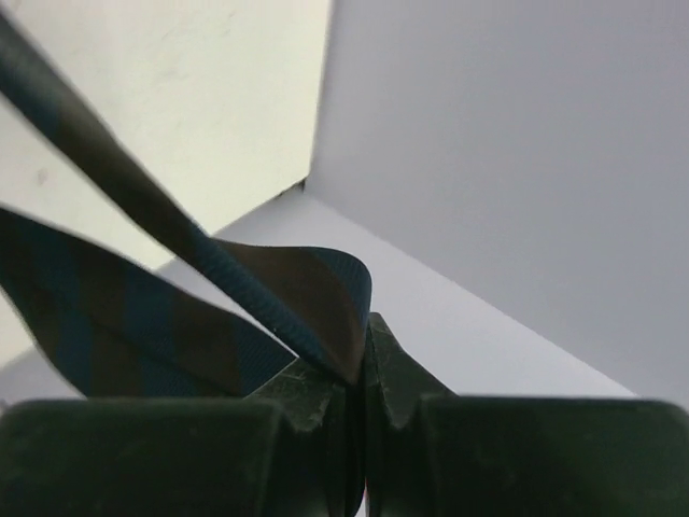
<question>Could you estimate how far the surface at column 443, row 87 is from the camera?
Options: 95.8 centimeters | 56.6 centimeters</question>
<answer>56.6 centimeters</answer>
<question>distance camera the surface at column 684, row 143
Options: 185.4 centimeters | 21.8 centimeters | 90.8 centimeters | 44.5 centimeters</question>
<answer>44.5 centimeters</answer>
<question>I want to know how far the surface at column 245, row 211 is from the camera.
Options: 135.9 centimeters | 273.0 centimeters | 67.6 centimeters</question>
<answer>67.6 centimeters</answer>
<question>Looking at this photo, is the surface at column 158, row 75 or the surface at column 577, row 261 farther from where the picture was taken?
Options: the surface at column 158, row 75 | the surface at column 577, row 261</question>
<answer>the surface at column 577, row 261</answer>
<question>The surface at column 684, row 143 and the surface at column 443, row 87: distance?
Options: 6.5 centimeters | 26.6 centimeters | 13.2 centimeters | 53.7 centimeters</question>
<answer>26.6 centimeters</answer>
<question>the depth at the surface at column 477, row 125?
Options: 56.6 centimeters | 27.3 centimeters</question>
<answer>56.6 centimeters</answer>
<question>how far the surface at column 245, row 211 from the surface at column 158, row 75
Options: 12.5 centimeters | 18.1 centimeters | 26.2 centimeters</question>
<answer>26.2 centimeters</answer>
